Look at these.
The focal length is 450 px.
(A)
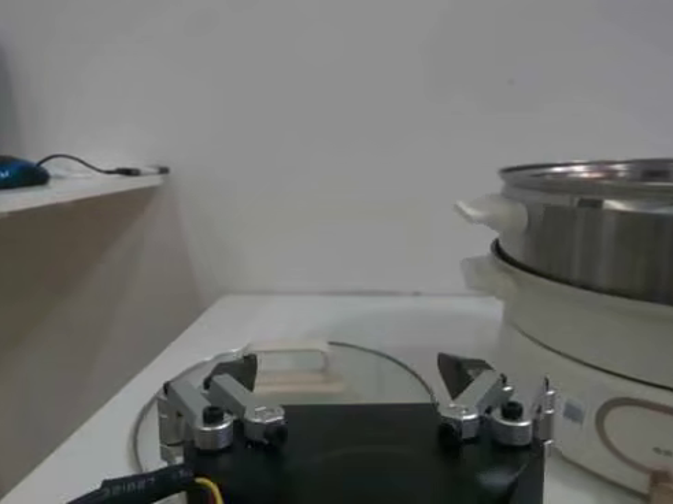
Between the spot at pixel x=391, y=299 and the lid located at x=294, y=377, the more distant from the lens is the spot at pixel x=391, y=299.
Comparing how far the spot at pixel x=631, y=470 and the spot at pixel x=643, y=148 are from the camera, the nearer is the spot at pixel x=631, y=470.
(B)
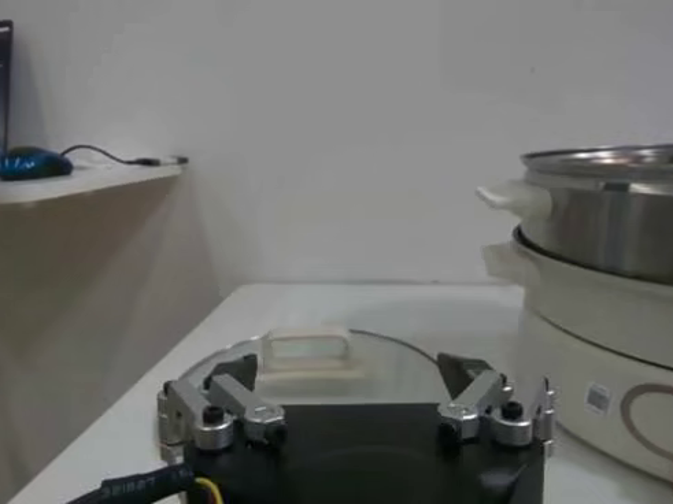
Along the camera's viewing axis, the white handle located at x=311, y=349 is 428 millimetres out.
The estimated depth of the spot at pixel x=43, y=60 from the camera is 750 millimetres.
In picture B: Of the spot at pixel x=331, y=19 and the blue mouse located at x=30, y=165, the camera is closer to the blue mouse located at x=30, y=165.
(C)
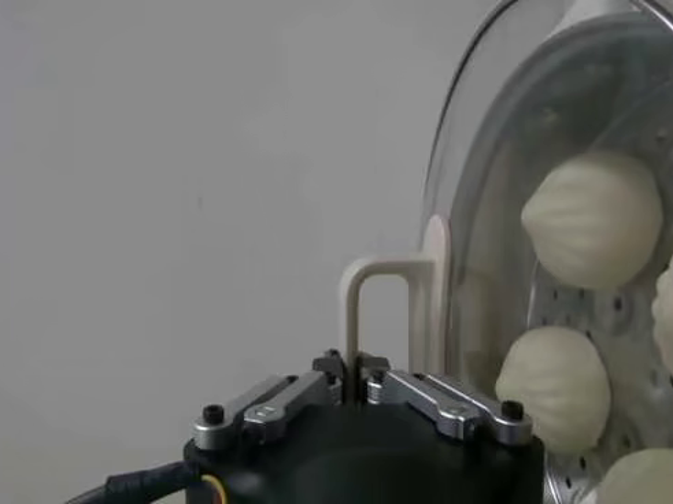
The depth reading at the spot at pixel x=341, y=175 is 567 millimetres.
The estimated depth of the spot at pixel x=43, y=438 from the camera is 488 millimetres.
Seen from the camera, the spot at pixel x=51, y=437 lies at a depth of 489 millimetres.
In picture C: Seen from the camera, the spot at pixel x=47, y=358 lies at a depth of 498 millimetres.
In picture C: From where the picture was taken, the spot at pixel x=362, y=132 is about 578 millimetres away.
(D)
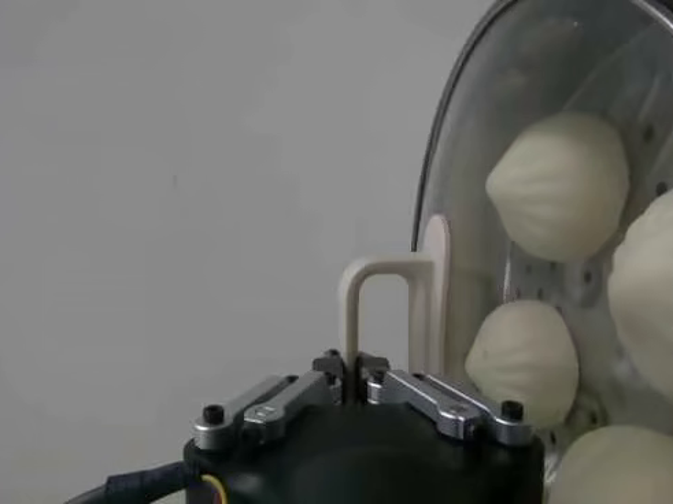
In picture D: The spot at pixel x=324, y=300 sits 531 millimetres from the camera.
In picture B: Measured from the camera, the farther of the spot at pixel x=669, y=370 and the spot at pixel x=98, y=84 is the spot at pixel x=98, y=84.
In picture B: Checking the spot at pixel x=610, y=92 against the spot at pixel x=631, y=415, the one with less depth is the spot at pixel x=631, y=415.
